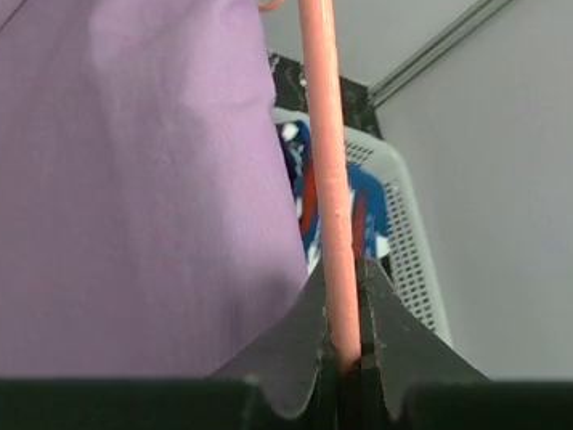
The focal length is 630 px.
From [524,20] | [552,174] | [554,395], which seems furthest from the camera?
[524,20]

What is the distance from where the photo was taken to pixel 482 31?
1.00 meters

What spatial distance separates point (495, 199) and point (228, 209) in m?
0.85

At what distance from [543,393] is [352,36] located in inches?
41.05

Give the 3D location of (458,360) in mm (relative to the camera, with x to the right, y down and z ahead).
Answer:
(25, 21, 89)

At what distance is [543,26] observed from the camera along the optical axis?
2.984 feet

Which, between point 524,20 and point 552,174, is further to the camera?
point 524,20

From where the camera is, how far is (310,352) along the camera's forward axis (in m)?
0.09

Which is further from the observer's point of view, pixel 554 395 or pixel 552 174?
pixel 552 174

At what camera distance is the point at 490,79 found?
38.44 inches

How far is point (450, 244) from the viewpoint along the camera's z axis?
1.00m

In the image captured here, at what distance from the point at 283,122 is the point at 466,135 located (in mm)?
361

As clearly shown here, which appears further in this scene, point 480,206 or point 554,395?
point 480,206

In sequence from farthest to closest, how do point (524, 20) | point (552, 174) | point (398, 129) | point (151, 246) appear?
1. point (398, 129)
2. point (524, 20)
3. point (552, 174)
4. point (151, 246)

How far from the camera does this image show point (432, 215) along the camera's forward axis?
103.7 cm

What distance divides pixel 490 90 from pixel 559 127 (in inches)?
5.72

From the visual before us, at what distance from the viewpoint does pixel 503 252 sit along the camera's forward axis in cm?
92.1

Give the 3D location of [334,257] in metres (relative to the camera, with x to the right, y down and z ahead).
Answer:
(0.008, 0.007, 0.101)

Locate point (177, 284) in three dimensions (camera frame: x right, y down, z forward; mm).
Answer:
(-27, 18, 165)

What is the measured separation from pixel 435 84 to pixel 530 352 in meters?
0.48

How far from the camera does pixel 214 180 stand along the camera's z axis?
163mm

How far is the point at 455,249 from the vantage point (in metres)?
0.99

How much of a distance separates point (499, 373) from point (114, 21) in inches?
5.88
